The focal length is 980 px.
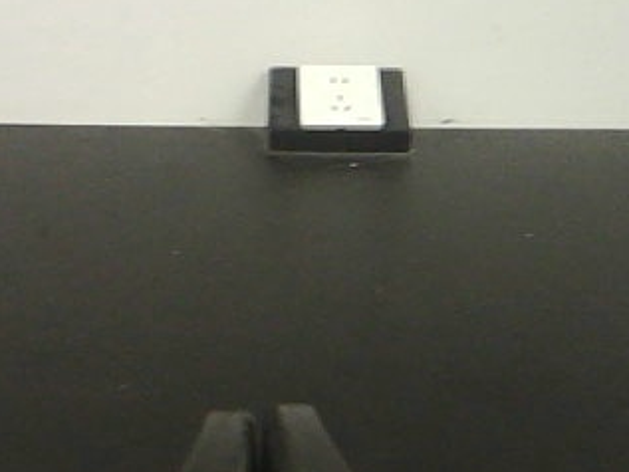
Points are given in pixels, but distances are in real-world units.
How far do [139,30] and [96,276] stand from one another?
40.3 cm

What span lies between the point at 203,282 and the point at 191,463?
621mm

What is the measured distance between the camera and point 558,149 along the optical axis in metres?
1.04

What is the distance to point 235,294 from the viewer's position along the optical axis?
2.296 ft

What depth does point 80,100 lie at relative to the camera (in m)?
1.05

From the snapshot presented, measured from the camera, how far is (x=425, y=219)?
0.85m

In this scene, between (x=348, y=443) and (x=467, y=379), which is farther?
(x=467, y=379)

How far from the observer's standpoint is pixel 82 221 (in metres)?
0.81

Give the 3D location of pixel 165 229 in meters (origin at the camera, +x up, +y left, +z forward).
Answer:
(0.006, 0.123, 0.805)

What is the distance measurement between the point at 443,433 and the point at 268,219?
0.33m

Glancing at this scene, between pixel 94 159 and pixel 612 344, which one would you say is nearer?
pixel 612 344

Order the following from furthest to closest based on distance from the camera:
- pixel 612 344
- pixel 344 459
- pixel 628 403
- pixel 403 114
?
pixel 403 114
pixel 612 344
pixel 628 403
pixel 344 459

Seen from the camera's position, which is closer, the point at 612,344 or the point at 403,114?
the point at 612,344

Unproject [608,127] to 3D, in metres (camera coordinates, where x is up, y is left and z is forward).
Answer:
(0.121, -0.327, 1.116)

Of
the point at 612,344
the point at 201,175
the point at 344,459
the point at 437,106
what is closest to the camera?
the point at 344,459

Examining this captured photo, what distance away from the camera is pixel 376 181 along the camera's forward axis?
3.041 ft

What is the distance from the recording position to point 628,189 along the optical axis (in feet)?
3.07

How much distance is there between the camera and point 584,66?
1086mm

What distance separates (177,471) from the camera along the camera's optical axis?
51.1 cm

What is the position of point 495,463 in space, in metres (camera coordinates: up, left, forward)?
(-0.121, -0.096, 0.529)

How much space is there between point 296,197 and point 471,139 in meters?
0.26

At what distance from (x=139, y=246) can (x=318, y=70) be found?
0.36 meters

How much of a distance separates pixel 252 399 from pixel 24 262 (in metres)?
0.26
